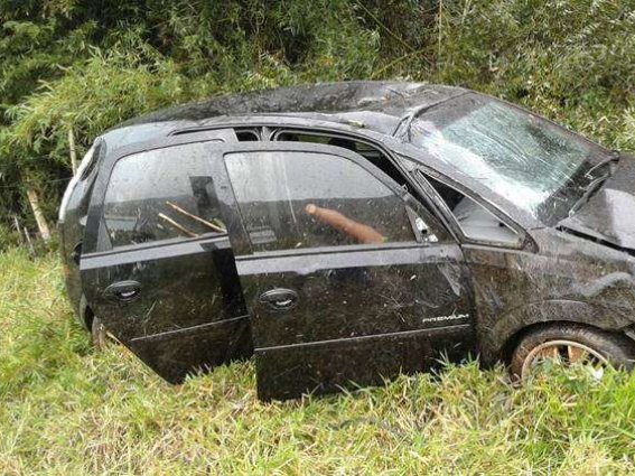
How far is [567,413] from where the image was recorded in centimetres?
260

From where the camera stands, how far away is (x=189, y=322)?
3.23 metres

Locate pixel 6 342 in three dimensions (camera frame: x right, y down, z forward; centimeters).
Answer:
(-212, 71, 443)

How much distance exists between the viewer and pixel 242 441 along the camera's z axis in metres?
2.95

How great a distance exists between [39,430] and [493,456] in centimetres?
233

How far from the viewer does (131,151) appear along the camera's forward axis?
11.0 feet

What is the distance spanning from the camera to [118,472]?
302 centimetres

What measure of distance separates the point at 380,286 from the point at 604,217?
99cm

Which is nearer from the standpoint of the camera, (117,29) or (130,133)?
(130,133)

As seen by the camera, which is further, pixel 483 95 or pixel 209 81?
pixel 209 81

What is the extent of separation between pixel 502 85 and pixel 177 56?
128 inches

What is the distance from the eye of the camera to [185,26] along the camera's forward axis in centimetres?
627

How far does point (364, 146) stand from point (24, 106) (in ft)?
15.0

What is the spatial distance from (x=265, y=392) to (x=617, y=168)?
207 cm

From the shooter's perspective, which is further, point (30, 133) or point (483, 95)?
point (30, 133)

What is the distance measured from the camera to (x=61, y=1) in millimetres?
6395

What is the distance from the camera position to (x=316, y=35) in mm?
6043

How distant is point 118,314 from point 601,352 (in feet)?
7.29

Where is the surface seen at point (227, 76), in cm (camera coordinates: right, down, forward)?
(-87, -156, 631)

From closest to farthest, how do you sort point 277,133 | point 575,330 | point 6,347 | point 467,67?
point 575,330, point 277,133, point 6,347, point 467,67

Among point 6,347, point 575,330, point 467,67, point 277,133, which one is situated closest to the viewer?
point 575,330

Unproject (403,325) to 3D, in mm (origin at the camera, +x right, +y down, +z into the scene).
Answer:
(384, 389, 2885)

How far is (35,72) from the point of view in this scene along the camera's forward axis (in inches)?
271
